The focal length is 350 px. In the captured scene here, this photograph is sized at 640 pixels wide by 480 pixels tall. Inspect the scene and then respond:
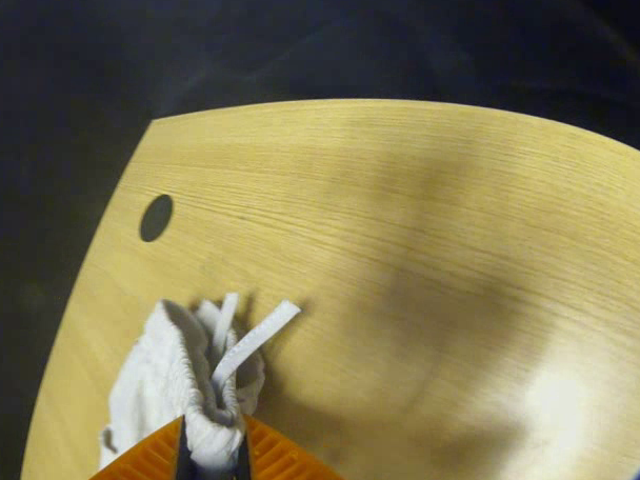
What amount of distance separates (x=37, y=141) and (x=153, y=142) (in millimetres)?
146

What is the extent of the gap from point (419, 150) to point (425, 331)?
111 millimetres

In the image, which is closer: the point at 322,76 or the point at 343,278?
the point at 343,278

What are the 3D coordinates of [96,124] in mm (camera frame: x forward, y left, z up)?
(327, 258, 175)

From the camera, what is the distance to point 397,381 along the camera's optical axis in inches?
5.53

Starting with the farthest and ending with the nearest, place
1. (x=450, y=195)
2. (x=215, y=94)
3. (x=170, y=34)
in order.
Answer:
(x=215, y=94)
(x=170, y=34)
(x=450, y=195)

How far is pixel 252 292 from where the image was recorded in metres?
0.202

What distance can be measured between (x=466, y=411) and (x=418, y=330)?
4.9 cm

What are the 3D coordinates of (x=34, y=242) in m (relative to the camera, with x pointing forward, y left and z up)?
(0.300, 0.340, 0.007)

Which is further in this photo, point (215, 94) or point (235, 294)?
point (215, 94)

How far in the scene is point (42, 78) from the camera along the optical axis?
0.241m

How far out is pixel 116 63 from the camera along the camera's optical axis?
0.982ft

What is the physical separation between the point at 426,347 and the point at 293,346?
0.238 feet

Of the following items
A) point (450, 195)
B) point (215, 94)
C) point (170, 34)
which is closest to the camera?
point (450, 195)

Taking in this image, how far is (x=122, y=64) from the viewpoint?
0.305m

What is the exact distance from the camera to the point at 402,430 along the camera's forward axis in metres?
0.128

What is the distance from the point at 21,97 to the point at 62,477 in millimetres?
537

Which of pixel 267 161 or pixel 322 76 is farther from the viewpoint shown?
pixel 322 76

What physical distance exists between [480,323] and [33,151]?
439 mm

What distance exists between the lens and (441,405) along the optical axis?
12.6cm

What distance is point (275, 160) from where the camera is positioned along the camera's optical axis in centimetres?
24.0

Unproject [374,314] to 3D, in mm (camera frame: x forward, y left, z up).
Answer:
(161, -28, -40)

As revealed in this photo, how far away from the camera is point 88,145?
32.9 centimetres
